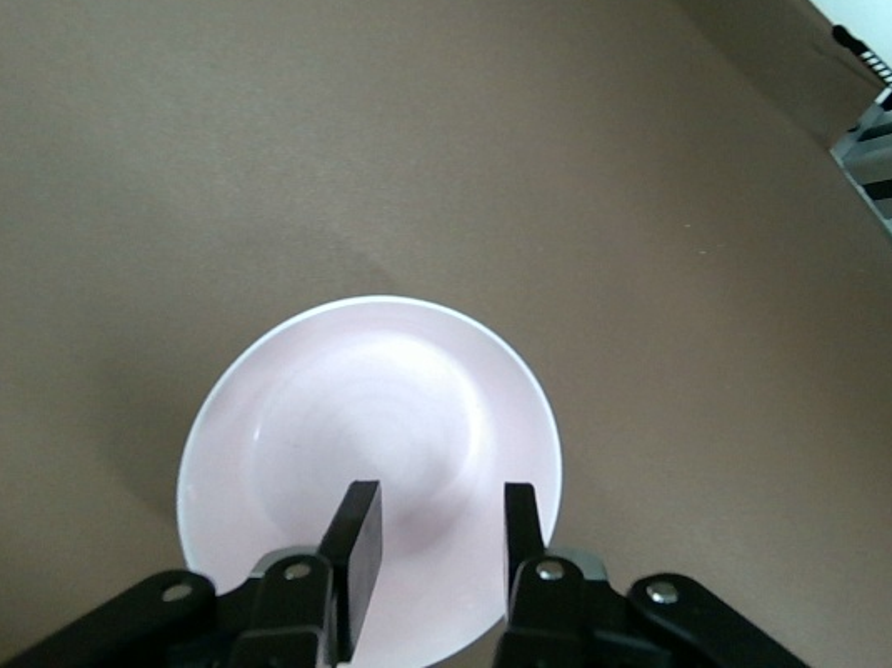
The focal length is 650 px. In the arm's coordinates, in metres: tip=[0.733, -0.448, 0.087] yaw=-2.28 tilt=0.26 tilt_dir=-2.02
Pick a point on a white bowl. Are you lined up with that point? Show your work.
White bowl: at (397, 392)
Spot straight below the gripper: (410, 456)
Offset right in the image ~ -0.004 m
Offset up in the image ~ 0.022 m
Image right, in the arm's axes = (cos(yaw), sin(yaw)) = (cos(-2.28), sin(-2.28)) = (-0.651, -0.759)
Image up, in the arm's axes = (-sin(yaw), cos(yaw)) = (0.759, -0.651)
Move = offset right * image right + offset up * image up = -0.004 * (-0.651, -0.759) + 0.022 * (0.759, -0.651) = (0.019, -0.011) m
New position = tip + move = (0.733, -0.448) + (0.019, -0.011) = (0.752, -0.459) m
Length of the move = sqrt(0.019**2 + (-0.011)**2) = 0.022 m
Lined up (within 0.02 m)? 0.022 >= 0.02, so no
